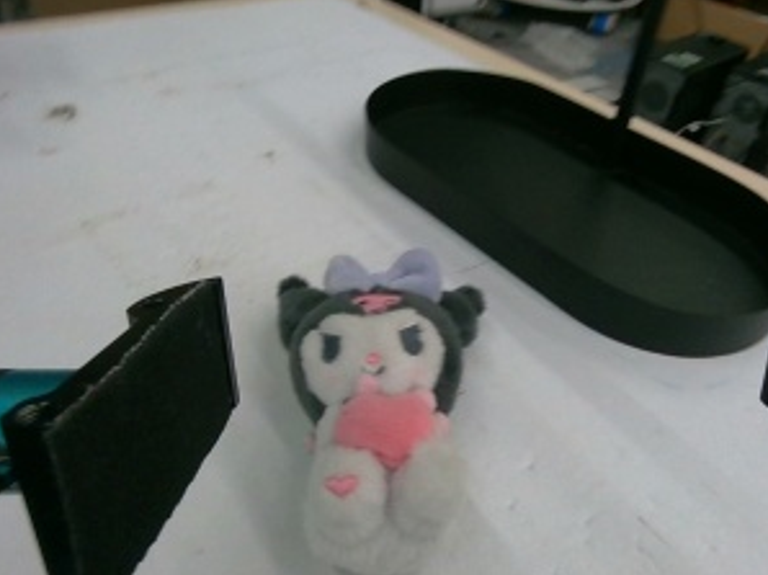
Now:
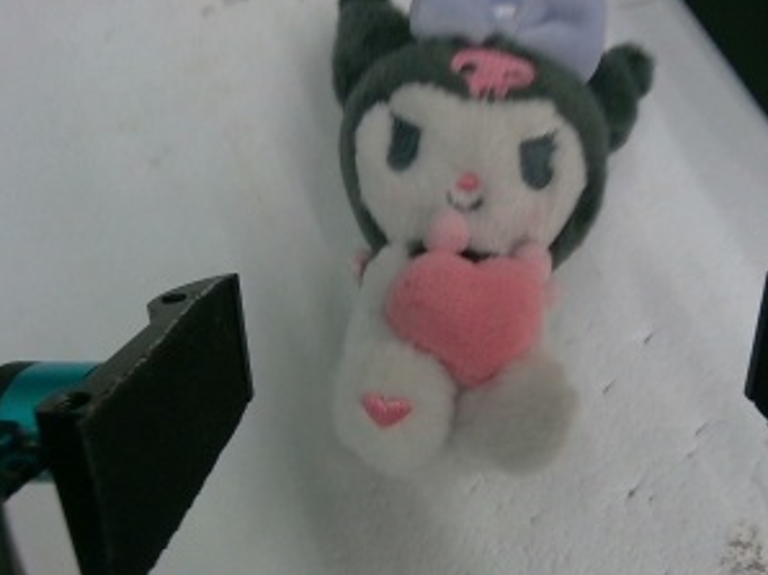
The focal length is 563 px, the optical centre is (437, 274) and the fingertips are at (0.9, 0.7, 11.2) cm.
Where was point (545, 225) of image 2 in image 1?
[425, 375]
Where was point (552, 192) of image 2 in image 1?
[425, 355]
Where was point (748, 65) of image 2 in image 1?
[546, 287]
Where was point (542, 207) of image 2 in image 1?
[420, 365]
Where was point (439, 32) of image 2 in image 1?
[343, 289]
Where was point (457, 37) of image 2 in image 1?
[354, 290]
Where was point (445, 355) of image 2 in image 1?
[374, 446]
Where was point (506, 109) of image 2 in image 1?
[387, 315]
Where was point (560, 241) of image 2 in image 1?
[439, 386]
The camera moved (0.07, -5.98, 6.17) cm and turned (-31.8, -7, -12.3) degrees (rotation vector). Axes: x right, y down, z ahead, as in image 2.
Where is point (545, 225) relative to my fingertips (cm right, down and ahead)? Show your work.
Match in image 1: (425, 375)
Lens distortion: small
With the camera's turn undone = (425, 375) rotated by (31.8, 7, 12.3) degrees = (510, 55)
Parallax in y = 55 - 225 = -170 px
Pixels from centre = 55 - 274 = -219 px
Depth = (focal length × move down - pixels from centre × move ahead) / parallax = (563 × (-5.98) - (-219) × 6.17) / (-170) = (-3366.74 - (-1351.23)) / (-170) = -2015.51 / (-170) = 11.9 cm
Right of the camera = (x - centre x) × depth / focal length = (545 - 437) × 11.9 / 563 = 2.3 cm
Down from the camera = (y - centre y) × depth / focal length = (225 - 274) × 11.9 / 563 = -1.0 cm
From the fingertips = (right, down, depth) - fingertips = (2.3, -1.0, 11.9) - (0.9, 0.7, 11.2) = (1.4, -1.7, 0.7) cm
Between the fingers? maybe
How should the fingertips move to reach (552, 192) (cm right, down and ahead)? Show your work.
Match in image 1: (425, 355)
Lens distortion: small
With the camera's turn undone = (425, 355) rotated by (31.8, 7, 12.3) degrees = (515, 33)
Parallax in y = 33 - 192 = -159 px
Pixels from centre = 33 - 274 = -241 px
Depth = (focal length × move down - pixels from centre × move ahead) / parallax = (563 × (-5.98) - (-241) × 6.17) / (-159) = (-3366.74 - (-1486.97)) / (-159) = -1879.77 / (-159) = 11.8 cm
Right of the camera = (x - centre x) × depth / focal length = (552 - 437) × 11.8 / 563 = 2.4 cm
Down from the camera = (y - centre y) × depth / focal length = (192 - 274) × 11.8 / 563 = -1.7 cm
From the fingertips = (right, down, depth) - fingertips = (2.4, -1.7, 11.8) - (0.9, 0.7, 11.2) = (1.5, -2.4, 0.6) cm
Between the fingers? no
